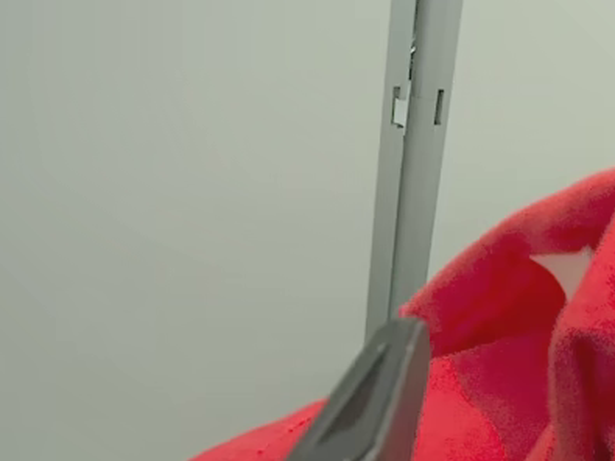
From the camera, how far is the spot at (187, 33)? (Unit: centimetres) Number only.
60.6

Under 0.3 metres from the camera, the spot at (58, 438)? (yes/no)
no

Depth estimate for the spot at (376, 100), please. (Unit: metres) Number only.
0.717

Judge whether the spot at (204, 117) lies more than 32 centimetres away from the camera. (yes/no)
yes

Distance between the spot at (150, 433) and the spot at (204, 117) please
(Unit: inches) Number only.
10.4

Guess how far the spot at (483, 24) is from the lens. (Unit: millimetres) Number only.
758

